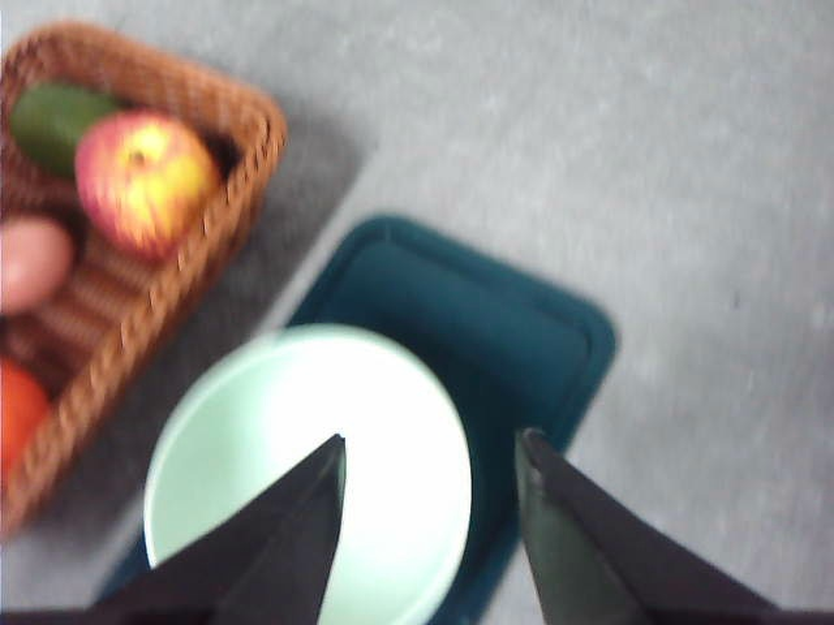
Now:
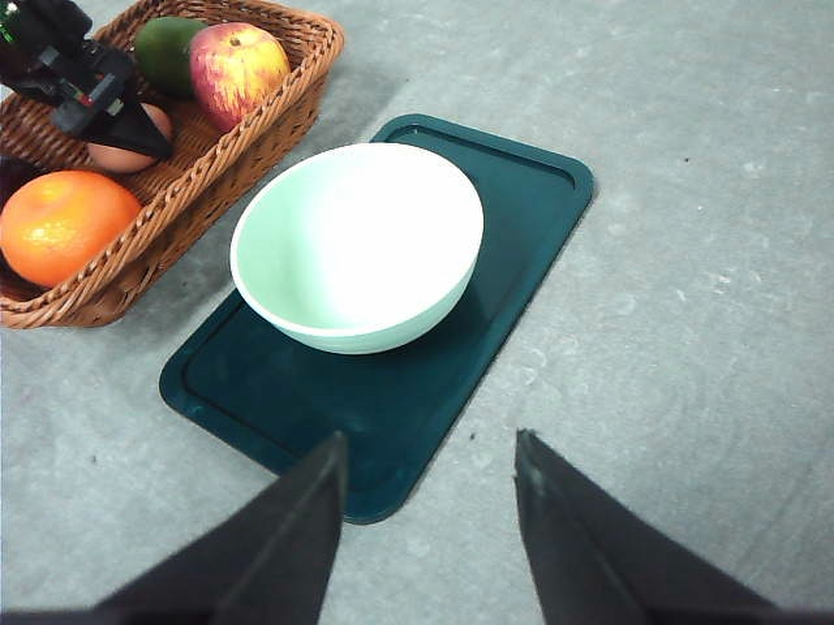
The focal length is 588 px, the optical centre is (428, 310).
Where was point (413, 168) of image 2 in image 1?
[381, 381]
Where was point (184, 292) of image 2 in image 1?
[109, 484]
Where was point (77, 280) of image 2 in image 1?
out of view
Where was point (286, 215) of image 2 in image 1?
[218, 443]
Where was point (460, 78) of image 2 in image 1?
[445, 147]
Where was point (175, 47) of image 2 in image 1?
[62, 139]
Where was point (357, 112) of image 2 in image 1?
[313, 199]
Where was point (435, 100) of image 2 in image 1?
[414, 184]
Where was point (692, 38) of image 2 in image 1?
[753, 87]
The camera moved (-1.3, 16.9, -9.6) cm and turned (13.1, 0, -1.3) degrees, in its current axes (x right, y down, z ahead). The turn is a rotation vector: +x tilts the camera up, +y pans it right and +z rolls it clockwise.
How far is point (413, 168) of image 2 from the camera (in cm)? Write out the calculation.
Same point in image 1: (381, 381)
Lens distortion: small
Without the rotation = (381, 381) rotated by (-13.1, 0, 1.3) degrees = (375, 523)
Shift in y = 523 - 168 = 355 px
Pixels from centre = 523 - 310 = 213 px
Depth = (focal length * move down - pixels from centre * move ahead) / shift = (588 * 16.9 - 213 * (-9.6)) / 355 = (9937.2 - (-2044.8)) / 355 = 11982 / 355 = 33.8 cm
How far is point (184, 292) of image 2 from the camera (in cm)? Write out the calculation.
Same point in image 1: (109, 484)
Lens distortion: small
Without the rotation = (109, 484) rotated by (-13.1, 0, 1.3) degrees = (71, 635)
Shift in y = 635 - 292 = 343 px
Pixels from centre = 635 - 310 = 325 px
Depth = (focal length * move down - pixels from centre * move ahead) / shift = (588 * 16.9 - 325 * (-9.6)) / 343 = (9937.2 - (-3120)) / 343 = 13057.2 / 343 = 38.1 cm
